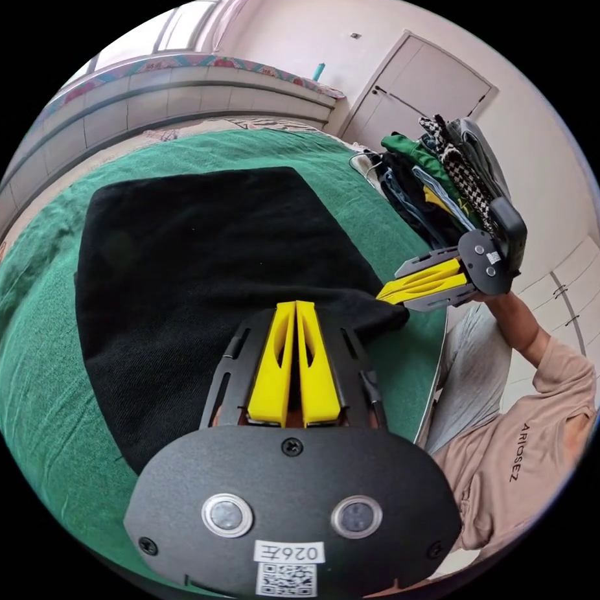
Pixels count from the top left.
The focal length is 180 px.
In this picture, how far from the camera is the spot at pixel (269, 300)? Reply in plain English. I'd estimate 26.1 centimeters.
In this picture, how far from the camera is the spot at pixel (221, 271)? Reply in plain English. I'd estimate 24.8 centimeters.
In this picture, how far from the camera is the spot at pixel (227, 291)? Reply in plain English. I'd estimate 24.2 centimeters.
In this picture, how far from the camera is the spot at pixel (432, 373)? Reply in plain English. I'd estimate 37.0 centimeters.
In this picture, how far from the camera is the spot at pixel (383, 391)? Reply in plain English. I'd estimate 30.3 centimeters.
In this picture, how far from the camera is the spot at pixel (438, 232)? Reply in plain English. I'd estimate 63.5 centimeters.
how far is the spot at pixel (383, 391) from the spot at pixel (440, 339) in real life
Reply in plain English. It comes to 28.5 centimeters.
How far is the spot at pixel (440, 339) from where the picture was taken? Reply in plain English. I'd say 42.9 centimeters.
